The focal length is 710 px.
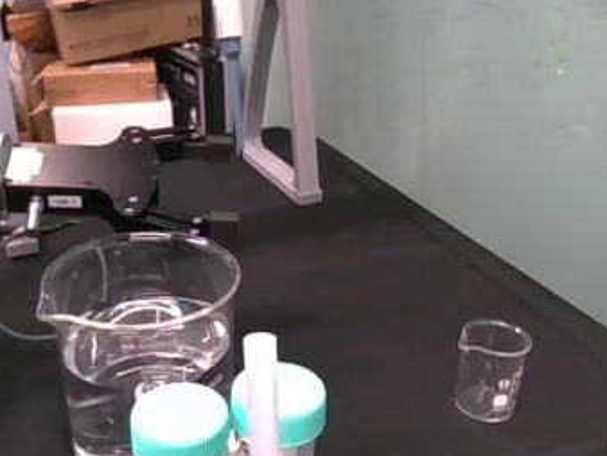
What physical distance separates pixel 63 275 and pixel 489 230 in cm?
82.8

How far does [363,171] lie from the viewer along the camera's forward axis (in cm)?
80.0

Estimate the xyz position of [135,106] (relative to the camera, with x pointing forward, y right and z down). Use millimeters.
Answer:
(1842, -444, -320)

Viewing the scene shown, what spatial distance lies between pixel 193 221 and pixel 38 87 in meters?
1.571

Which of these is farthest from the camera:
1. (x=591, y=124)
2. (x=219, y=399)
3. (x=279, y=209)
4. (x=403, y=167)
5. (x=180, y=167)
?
(x=403, y=167)

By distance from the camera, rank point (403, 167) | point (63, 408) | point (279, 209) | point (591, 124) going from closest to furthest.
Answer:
point (63, 408) < point (279, 209) < point (591, 124) < point (403, 167)

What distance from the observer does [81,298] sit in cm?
35.7

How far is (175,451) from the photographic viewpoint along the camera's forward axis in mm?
227

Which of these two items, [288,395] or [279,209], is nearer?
[288,395]

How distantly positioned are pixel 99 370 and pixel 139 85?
164.3 cm

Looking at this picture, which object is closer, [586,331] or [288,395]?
[288,395]

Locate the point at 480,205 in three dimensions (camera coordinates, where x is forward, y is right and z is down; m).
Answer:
(1.080, 0.259, -0.033)

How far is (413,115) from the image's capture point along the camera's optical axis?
1195mm

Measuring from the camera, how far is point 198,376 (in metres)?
0.325

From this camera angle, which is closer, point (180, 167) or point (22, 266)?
point (22, 266)

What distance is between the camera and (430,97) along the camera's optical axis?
3.758 ft

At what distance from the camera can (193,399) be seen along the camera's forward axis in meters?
0.246

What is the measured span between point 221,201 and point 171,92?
132.9 cm

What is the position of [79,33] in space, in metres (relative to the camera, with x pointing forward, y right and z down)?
(1.826, -0.590, -0.514)

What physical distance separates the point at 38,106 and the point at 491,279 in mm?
1567

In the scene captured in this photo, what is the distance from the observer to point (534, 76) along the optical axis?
941mm

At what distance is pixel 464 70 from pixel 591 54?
23.3 centimetres

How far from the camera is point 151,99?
188.2cm
